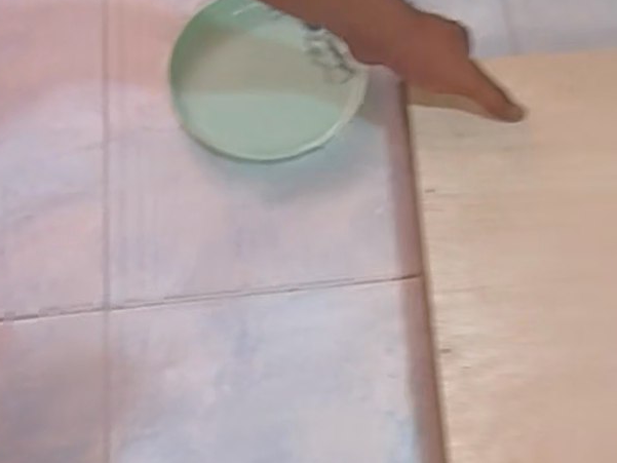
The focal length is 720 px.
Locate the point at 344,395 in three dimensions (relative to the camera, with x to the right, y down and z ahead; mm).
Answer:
(29, 132, 574)

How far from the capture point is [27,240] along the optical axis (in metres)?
0.635

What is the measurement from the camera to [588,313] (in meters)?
0.525

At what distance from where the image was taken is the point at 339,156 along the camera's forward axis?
646 mm

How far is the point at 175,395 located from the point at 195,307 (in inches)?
2.91

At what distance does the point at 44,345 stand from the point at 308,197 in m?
0.256

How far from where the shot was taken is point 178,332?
0.600 m

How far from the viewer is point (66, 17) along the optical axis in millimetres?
717

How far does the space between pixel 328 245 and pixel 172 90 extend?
20.8 cm

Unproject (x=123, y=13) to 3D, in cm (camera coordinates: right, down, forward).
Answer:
(-18.3, -21.5, 71.0)

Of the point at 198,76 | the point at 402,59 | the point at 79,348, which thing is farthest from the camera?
the point at 198,76

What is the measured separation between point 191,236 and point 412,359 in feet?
0.708

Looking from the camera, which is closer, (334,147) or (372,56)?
(372,56)

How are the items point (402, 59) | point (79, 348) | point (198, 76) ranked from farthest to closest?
point (198, 76)
point (79, 348)
point (402, 59)

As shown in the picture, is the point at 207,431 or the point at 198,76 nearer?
the point at 207,431

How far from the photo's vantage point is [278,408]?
0.572m

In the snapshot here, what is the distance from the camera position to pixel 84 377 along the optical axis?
1.942ft

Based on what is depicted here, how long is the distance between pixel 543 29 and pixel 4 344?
0.572m

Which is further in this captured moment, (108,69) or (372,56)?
(108,69)

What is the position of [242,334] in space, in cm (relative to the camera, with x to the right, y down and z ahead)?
(-5.4, 8.5, 59.5)

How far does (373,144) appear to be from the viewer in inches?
25.66

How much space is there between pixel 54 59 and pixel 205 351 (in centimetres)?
32.9

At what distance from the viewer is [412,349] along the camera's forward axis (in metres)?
0.585
